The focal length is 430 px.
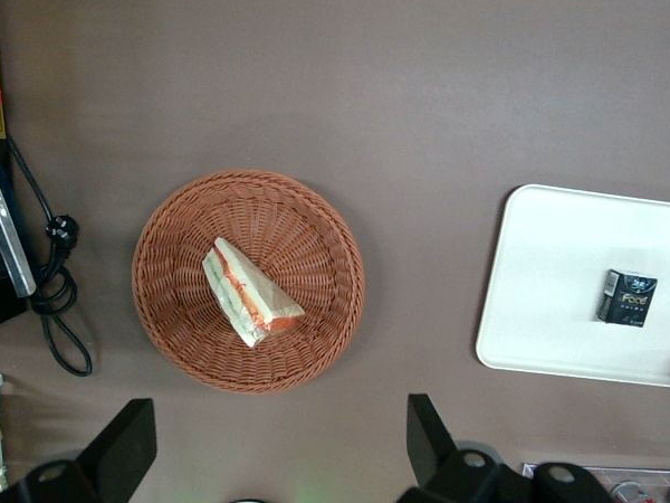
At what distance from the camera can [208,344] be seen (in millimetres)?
598

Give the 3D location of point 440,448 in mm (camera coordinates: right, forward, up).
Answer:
(28, 113, -52)

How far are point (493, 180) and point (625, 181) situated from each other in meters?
0.180

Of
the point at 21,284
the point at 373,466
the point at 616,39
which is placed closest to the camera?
the point at 21,284

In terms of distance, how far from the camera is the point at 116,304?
604 mm

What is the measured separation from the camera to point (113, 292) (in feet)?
1.970

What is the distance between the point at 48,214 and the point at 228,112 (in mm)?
271

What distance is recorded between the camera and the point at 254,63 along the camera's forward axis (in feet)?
1.774

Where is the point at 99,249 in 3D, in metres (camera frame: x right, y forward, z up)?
(-0.319, 0.588, 0.002)

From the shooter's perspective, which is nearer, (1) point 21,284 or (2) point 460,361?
(1) point 21,284

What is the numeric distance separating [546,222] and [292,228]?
1.129 ft

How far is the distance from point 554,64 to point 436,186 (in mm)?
209

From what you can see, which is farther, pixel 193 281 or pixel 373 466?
pixel 373 466

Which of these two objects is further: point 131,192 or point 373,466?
point 373,466

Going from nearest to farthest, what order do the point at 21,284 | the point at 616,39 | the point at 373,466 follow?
the point at 21,284 < the point at 616,39 < the point at 373,466

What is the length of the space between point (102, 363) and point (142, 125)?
1.122ft

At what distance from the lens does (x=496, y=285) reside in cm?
60.3

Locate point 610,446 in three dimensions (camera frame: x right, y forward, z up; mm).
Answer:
(426, 658, -302)

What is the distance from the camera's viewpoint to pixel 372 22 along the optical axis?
53.3 cm

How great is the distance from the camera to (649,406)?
64.5 centimetres

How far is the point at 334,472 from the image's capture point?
0.663m

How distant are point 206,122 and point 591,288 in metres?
0.572

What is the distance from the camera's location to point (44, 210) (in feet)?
1.876
